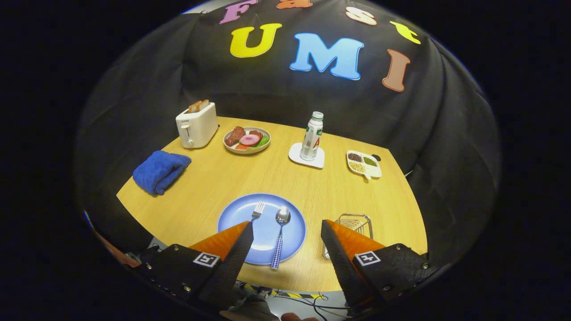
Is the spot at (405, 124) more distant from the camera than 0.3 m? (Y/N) Y
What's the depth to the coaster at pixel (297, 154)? 0.565 m
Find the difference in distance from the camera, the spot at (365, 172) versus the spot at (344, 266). 0.423 m
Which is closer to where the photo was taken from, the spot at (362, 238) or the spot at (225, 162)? the spot at (362, 238)
